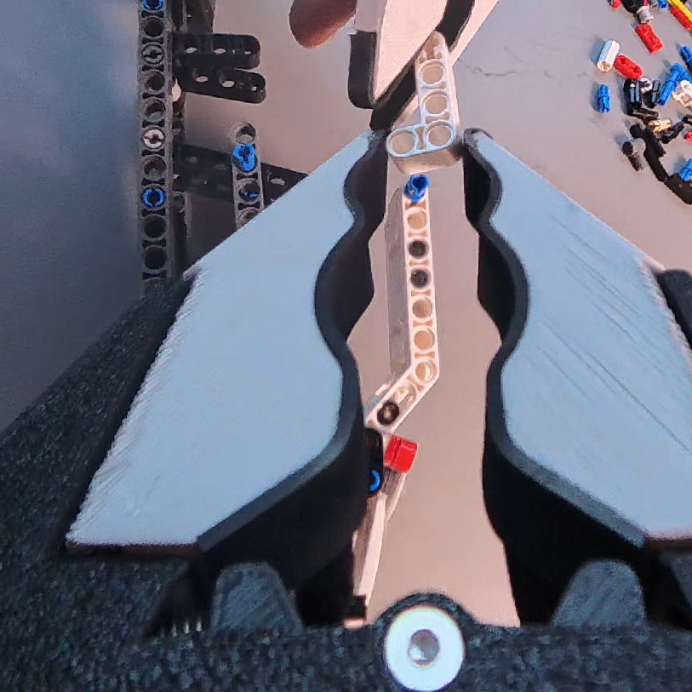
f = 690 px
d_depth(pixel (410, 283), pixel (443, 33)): 1 inch.
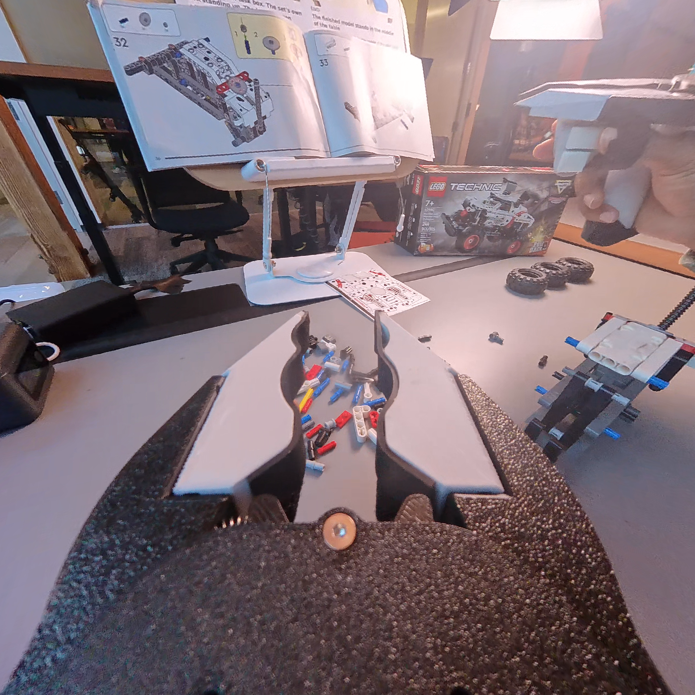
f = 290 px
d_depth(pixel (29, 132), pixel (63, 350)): 75 inches.
